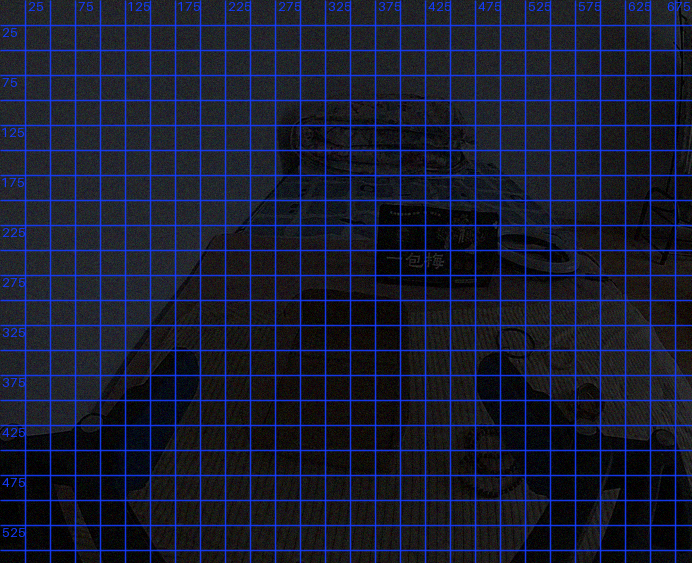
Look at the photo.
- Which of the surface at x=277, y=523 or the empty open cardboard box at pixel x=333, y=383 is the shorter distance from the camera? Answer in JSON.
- {"value": "surface at x=277, y=523"}
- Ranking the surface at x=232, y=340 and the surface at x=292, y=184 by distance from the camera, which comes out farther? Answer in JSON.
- {"value": "surface at x=292, y=184"}
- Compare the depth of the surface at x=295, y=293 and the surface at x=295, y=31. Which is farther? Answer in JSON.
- {"value": "surface at x=295, y=31"}
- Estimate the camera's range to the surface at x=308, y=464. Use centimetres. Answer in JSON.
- {"value_cm": 34.8}
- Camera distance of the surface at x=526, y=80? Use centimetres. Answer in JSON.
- {"value_cm": 141.4}
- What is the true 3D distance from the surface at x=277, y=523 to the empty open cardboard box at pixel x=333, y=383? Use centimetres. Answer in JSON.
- {"value_cm": 20.5}
